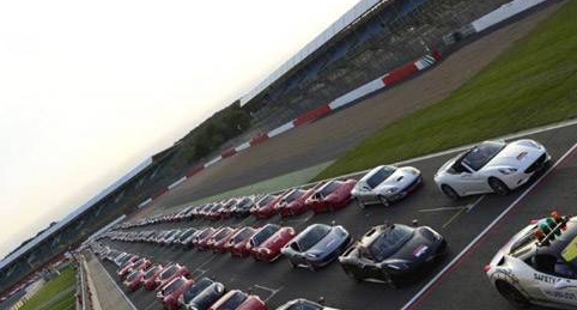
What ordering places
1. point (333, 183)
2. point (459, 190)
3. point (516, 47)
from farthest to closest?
point (516, 47) → point (333, 183) → point (459, 190)

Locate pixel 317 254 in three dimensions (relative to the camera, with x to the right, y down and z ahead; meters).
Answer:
(1.14, 3.84, 19.08)

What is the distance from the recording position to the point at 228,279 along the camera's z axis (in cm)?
2656

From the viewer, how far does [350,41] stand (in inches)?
2805

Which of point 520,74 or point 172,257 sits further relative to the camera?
point 172,257

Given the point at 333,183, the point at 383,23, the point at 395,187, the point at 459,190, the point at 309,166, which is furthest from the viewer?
the point at 383,23

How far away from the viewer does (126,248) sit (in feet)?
232

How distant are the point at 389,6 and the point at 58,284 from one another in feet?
197

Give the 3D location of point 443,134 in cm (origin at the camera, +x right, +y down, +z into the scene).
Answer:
(795, -104, 2507)

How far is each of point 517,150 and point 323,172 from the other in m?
20.5

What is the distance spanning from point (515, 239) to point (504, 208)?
14.2 feet

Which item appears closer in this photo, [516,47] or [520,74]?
[520,74]

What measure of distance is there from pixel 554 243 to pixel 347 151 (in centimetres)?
2775

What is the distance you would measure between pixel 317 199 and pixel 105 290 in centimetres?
2956

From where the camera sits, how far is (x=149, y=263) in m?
42.9

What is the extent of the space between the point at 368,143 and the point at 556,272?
86.3 feet

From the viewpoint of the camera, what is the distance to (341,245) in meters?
18.9

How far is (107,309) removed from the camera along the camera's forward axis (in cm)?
3792

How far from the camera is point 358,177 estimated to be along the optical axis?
27338mm

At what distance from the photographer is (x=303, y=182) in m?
35.9

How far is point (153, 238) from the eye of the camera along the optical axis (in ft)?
186

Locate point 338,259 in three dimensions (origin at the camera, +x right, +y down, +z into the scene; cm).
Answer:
(186, 388, 1833)

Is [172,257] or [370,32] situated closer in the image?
[172,257]
